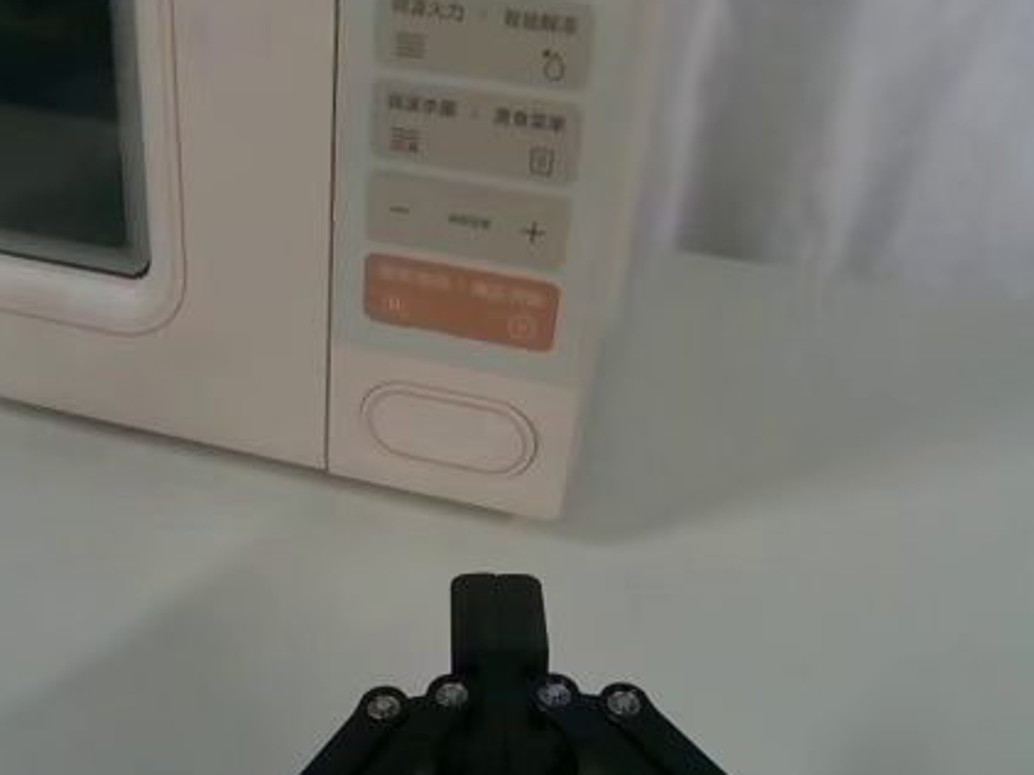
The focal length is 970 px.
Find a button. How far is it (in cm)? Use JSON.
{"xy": [430, 425], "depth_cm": 31.0}
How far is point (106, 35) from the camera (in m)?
0.283
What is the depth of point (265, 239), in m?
0.296
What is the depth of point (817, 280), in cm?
52.8
